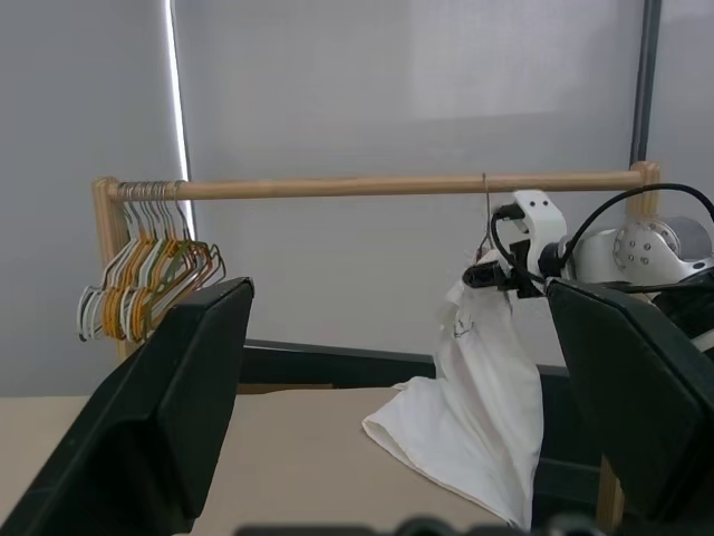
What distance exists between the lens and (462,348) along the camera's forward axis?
21.56 inches

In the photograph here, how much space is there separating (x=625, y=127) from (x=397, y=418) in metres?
0.87

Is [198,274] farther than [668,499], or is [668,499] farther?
[198,274]

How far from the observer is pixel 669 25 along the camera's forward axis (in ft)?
2.98

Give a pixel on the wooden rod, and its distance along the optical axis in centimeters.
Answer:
[368, 184], 66.1 centimeters

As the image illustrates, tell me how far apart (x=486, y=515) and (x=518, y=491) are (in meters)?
0.05

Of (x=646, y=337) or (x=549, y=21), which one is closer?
(x=646, y=337)

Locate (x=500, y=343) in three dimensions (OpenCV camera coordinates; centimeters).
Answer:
(17.6, 9.0, 52.9)

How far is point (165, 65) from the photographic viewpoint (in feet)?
4.09

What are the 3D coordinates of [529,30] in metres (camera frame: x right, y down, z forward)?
(0.396, -0.544, 0.983)

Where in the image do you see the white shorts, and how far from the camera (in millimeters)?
[484,369], 534 millimeters

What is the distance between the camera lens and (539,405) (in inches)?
19.77

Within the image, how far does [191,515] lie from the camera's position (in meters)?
0.07

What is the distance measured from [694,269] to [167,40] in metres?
1.37

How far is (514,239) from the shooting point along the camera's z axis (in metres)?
0.47

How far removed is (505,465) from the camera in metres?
0.48

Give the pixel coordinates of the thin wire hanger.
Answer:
[488,217]

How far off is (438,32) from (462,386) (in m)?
0.85

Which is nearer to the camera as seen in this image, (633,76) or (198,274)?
(198,274)

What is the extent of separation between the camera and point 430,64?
1046mm
